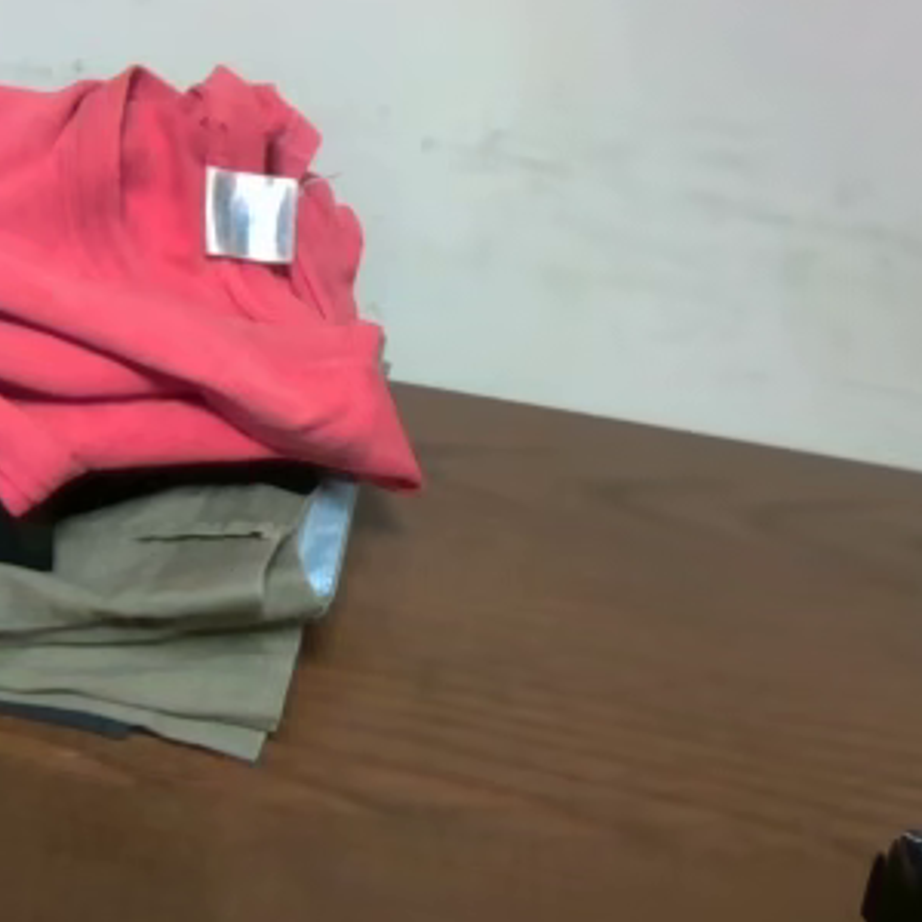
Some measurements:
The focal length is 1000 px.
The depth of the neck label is 374 mm.
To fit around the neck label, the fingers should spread 33 mm.
